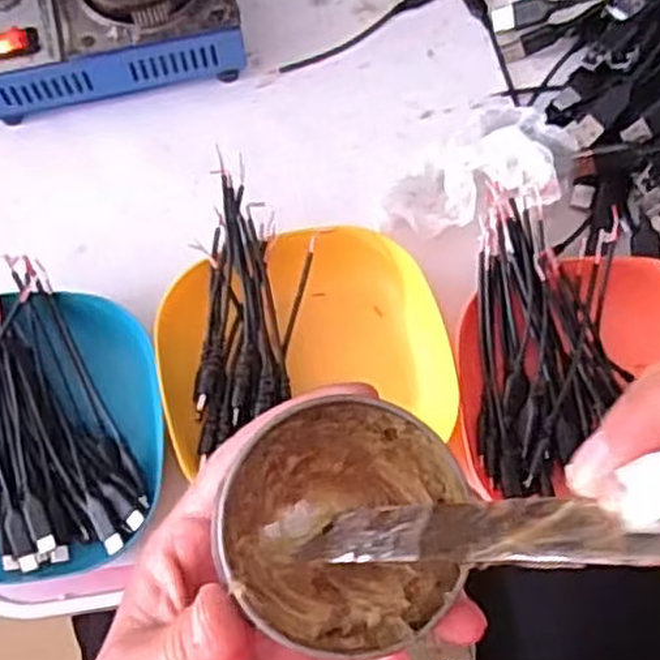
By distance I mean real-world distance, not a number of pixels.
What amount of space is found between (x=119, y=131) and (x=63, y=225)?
0.06 metres

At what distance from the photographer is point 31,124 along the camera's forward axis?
51.0 centimetres

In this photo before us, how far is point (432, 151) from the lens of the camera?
0.48 meters

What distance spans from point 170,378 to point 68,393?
0.06 m

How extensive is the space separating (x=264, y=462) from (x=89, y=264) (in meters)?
0.29

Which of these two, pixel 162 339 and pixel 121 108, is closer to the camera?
pixel 162 339

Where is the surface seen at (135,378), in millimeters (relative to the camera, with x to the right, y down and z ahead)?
(-97, 25, 433)

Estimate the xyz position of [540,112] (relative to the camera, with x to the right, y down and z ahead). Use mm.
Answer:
(115, -117, 480)

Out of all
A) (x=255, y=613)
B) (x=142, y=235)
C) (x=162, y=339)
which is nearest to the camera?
(x=255, y=613)

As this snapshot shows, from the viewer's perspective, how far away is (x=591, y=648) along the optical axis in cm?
44.9

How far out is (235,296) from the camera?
0.43 m

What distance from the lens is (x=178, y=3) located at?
483mm

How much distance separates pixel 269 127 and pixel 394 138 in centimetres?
7.1

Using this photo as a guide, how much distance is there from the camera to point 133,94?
514 millimetres

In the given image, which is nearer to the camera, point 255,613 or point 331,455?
point 255,613

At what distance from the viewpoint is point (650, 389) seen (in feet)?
0.56

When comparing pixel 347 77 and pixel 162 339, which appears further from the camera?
pixel 347 77

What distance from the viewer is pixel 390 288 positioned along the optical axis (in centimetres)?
45.2

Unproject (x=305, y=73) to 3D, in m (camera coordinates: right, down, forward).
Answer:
(-0.014, -0.147, 0.517)

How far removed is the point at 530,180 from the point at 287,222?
132 mm

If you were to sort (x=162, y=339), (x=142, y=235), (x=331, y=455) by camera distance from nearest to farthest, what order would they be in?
(x=331, y=455) → (x=162, y=339) → (x=142, y=235)

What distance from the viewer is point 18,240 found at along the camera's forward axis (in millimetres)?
483

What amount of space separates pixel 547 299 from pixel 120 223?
23.6 cm
